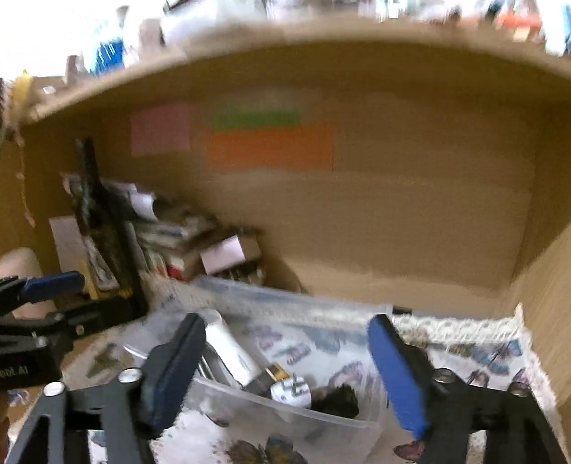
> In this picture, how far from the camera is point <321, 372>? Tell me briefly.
Roughly 0.304 metres.
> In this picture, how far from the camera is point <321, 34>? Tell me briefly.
Roughly 0.153 metres.
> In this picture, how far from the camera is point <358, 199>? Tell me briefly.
Roughly 0.404 metres.
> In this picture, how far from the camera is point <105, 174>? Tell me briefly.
Roughly 0.524 metres.
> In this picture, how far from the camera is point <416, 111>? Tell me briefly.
Roughly 0.331 metres.
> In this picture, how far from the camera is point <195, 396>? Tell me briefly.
Roughly 0.229 metres.
